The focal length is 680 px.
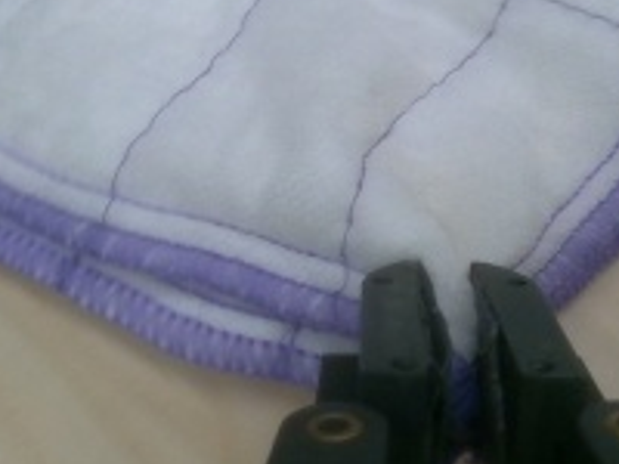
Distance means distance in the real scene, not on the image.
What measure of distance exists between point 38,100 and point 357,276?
0.075m

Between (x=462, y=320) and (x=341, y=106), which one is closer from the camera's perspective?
(x=462, y=320)

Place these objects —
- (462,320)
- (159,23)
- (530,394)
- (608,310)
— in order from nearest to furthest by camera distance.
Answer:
(530,394)
(462,320)
(608,310)
(159,23)

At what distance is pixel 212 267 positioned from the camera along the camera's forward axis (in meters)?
0.106

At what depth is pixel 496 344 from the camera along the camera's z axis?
0.080 metres

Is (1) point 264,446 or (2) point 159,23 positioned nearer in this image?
(1) point 264,446

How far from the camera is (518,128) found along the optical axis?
0.116 metres

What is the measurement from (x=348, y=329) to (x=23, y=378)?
0.066m

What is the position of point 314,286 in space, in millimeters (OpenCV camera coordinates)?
(1, 8, 101)

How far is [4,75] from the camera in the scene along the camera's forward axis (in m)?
0.142

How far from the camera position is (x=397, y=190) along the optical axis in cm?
11.1

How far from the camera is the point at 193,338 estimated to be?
103 mm

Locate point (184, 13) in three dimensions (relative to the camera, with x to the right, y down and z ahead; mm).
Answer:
(-25, -45, 146)

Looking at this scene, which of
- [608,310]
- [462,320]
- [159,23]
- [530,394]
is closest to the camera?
[530,394]

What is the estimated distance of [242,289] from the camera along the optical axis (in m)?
0.103

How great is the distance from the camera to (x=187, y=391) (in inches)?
4.51

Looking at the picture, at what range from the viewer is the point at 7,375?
128 millimetres

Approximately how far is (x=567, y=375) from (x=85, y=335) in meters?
0.085

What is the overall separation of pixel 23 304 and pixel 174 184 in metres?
0.037

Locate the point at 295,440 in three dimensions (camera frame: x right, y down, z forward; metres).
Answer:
(-0.001, 0.021, 0.065)

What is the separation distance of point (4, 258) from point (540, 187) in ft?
0.300

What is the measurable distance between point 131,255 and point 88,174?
22 mm

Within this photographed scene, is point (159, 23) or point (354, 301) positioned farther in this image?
point (159, 23)
